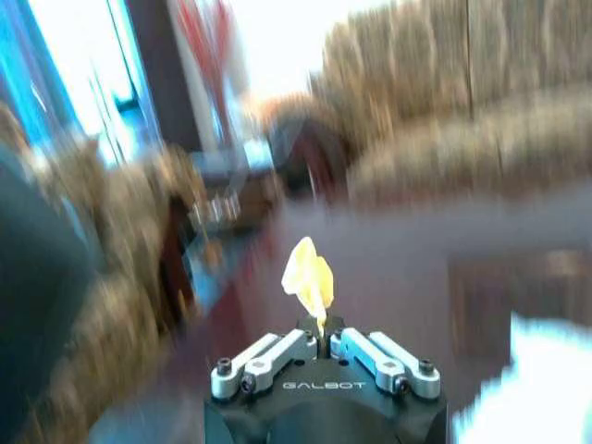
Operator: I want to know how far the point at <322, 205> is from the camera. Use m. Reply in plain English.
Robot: I'd estimate 0.72 meters.
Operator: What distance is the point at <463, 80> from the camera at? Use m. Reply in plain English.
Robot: 1.44 meters.
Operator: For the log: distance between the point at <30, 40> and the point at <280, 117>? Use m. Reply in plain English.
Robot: My estimate is 2.20 meters.
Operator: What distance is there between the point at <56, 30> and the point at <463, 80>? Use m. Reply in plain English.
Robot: It's about 2.66 meters.
